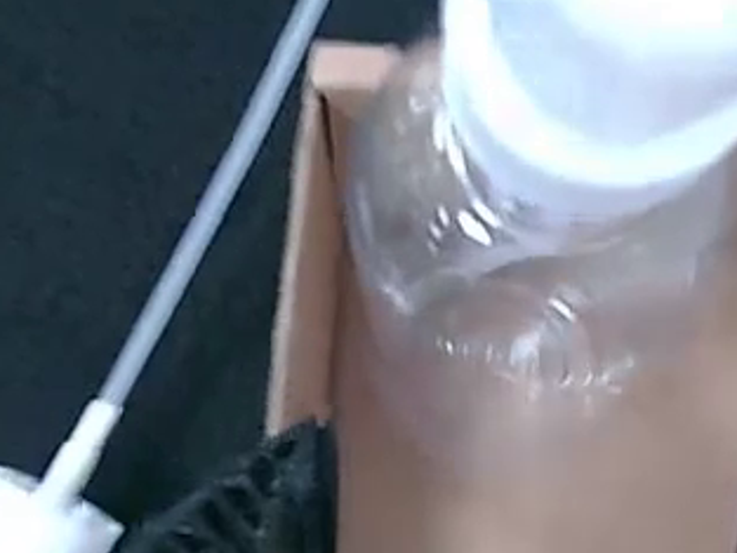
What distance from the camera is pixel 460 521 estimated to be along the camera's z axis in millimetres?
183

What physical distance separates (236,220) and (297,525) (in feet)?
0.294

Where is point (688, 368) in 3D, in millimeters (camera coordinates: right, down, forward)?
(56, 16, 185)

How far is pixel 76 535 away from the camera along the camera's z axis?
16.9 centimetres

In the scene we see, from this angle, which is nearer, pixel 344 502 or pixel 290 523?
pixel 290 523

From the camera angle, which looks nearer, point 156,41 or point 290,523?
point 290,523

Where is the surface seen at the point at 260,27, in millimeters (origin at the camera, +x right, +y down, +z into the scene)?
(-21, -48, 210)

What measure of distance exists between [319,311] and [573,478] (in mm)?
54

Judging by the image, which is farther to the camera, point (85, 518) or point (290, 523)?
point (85, 518)

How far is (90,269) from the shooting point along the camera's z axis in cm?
19.8

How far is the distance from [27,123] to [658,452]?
0.429ft

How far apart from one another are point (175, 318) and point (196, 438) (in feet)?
0.072

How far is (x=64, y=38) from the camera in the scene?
211 mm

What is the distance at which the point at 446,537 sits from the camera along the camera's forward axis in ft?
0.600

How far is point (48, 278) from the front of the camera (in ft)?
0.648

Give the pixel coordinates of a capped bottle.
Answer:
(519, 285)

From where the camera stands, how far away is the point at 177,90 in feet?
0.678

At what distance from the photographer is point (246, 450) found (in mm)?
186
